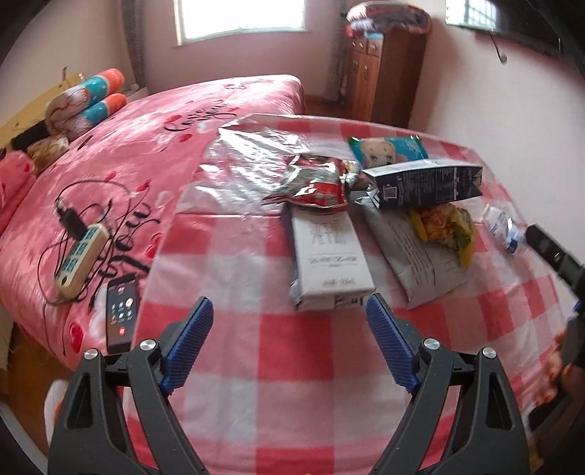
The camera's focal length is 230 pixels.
Prompt: which of the grey pouch at pixel (413, 252) and the spot at pixel (138, 183) does the camera see from farther away
Response: spot at pixel (138, 183)

Prompt: depth of the bench at pixel (293, 365)
I need it in cm. Just the number.
Response: 14.9

Prompt: How far away does the yellow wrapper at pixel (444, 228) sit from the point where this was shot? I need it in cm. Just the number.
Response: 17.4

Prompt: how far away is the red snack bag at pixel (314, 183) from the camera in this shot
I need it in cm. Just the number.
Response: 20.9

Prompt: Does the bed at pixel (154, 146) fall at a range of less than 40 cm from the camera?
Response: no

Prompt: Please give distance of the red snack bag at pixel (314, 183) from the bed at pixel (154, 146). I need it in cm. Just the number.
Response: 63.9

